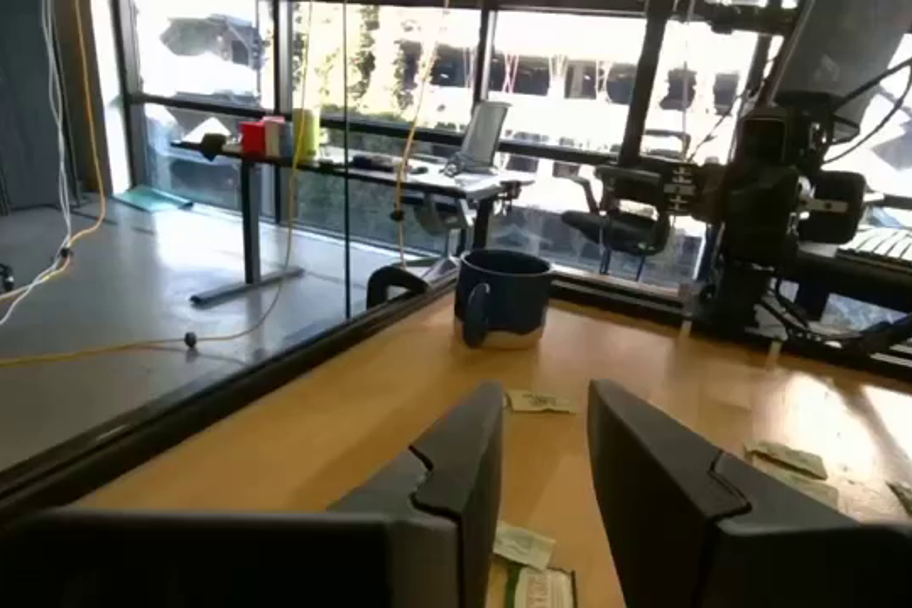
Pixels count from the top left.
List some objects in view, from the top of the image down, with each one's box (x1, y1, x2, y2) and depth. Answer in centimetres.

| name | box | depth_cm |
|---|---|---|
| computer monitor | [453, 101, 510, 172] | 278.0 |
| red box | [240, 122, 265, 155] | 232.0 |
| standing desk | [171, 142, 532, 306] | 214.2 |
| dark blue mug | [454, 250, 552, 348] | 56.9 |

